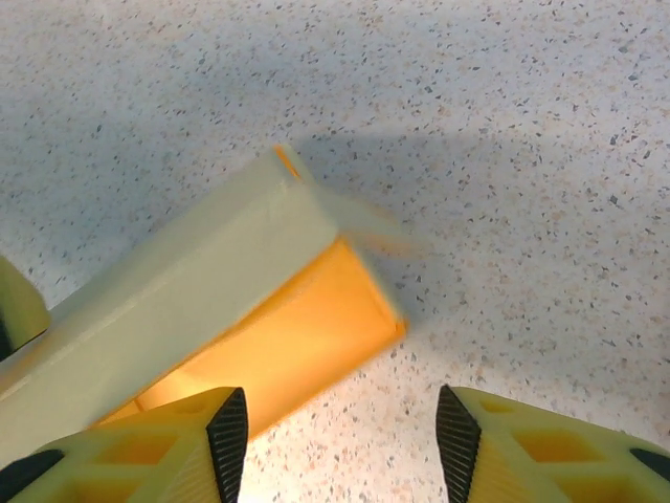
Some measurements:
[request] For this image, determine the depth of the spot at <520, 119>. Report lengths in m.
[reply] 0.216m
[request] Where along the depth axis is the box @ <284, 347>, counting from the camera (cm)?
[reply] 21.1cm
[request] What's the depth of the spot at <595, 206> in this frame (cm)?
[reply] 19.8cm
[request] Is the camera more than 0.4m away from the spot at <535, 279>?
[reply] no
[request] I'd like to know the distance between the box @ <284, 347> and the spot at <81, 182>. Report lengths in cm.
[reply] 18.5cm
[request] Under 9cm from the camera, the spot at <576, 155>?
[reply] no
